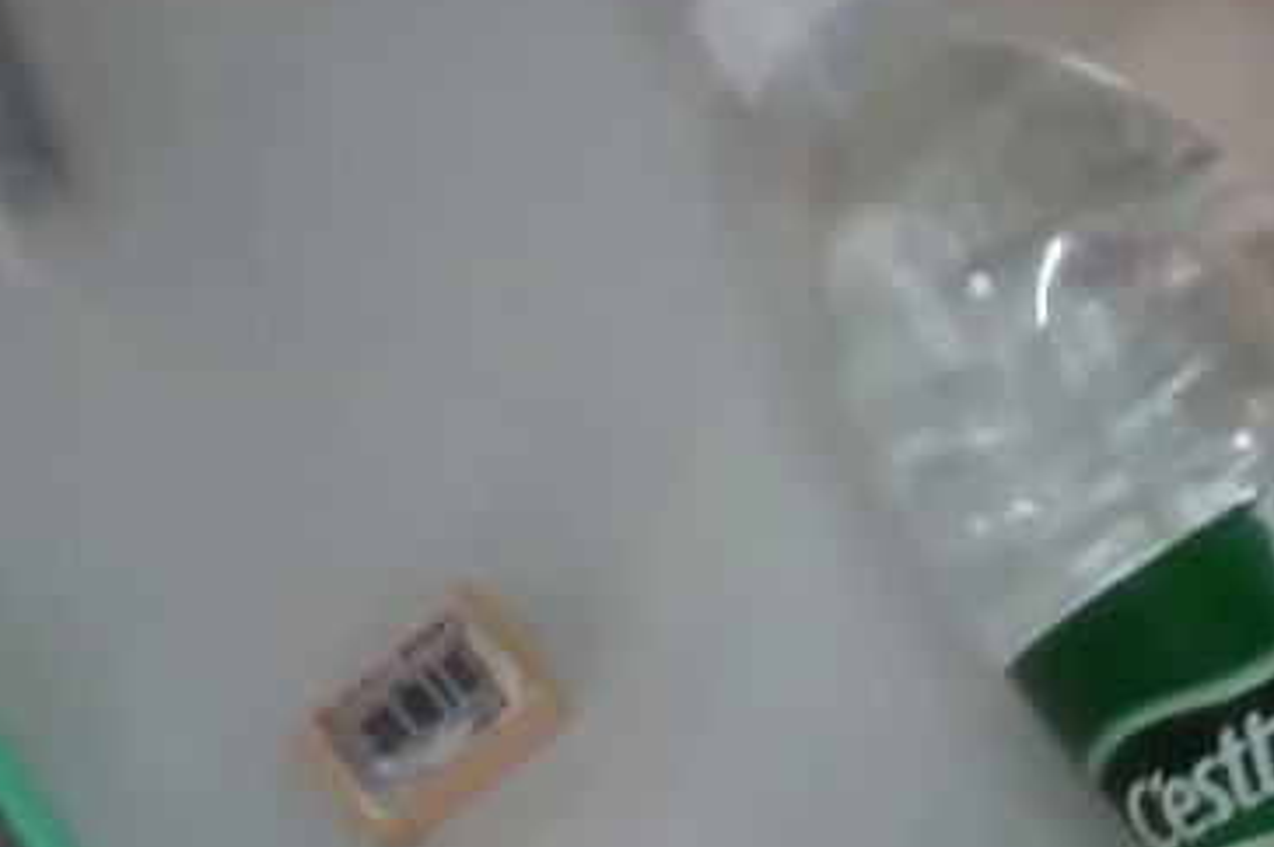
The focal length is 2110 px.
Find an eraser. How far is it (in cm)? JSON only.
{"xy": [463, 698], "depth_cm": 27.3}
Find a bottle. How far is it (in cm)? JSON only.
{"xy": [1209, 509], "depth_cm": 23.0}
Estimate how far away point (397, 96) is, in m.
0.312
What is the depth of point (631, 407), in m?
0.294
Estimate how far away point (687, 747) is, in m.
0.279
